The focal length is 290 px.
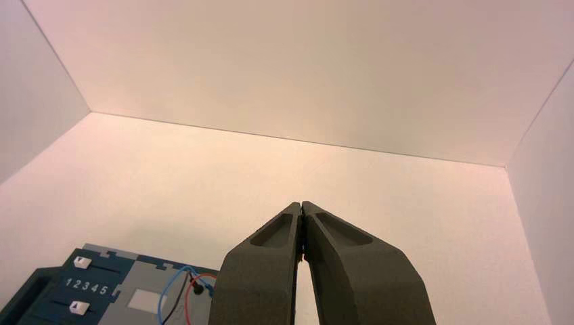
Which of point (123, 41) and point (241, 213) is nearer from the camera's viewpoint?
point (241, 213)

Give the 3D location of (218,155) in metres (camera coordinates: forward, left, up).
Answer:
(0.704, 0.165, 0.013)

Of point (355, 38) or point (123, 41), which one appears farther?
point (123, 41)

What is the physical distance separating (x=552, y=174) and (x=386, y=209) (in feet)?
0.874

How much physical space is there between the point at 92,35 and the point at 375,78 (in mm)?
654

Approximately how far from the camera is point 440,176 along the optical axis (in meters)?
0.612

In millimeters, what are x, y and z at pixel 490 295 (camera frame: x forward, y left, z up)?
(443, -318, -210)

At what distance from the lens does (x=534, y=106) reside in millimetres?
515

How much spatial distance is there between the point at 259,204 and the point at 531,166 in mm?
515

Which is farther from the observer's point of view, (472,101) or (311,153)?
(311,153)

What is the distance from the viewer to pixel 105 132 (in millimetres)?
799

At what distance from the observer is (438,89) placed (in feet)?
1.771

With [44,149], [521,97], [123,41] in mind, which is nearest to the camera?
[521,97]

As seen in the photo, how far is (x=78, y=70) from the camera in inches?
30.14

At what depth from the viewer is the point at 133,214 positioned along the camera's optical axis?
0.596 meters

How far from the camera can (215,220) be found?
0.573 m

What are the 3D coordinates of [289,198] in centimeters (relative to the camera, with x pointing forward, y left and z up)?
(60.0, -0.7, -7.8)

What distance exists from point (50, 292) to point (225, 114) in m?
0.482

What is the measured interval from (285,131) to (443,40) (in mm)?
377

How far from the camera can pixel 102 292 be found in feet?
1.307

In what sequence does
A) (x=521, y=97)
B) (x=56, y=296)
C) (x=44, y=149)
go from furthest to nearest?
(x=44, y=149) > (x=521, y=97) > (x=56, y=296)

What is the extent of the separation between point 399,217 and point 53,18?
0.887 metres

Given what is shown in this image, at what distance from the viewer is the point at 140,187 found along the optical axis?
0.648 meters
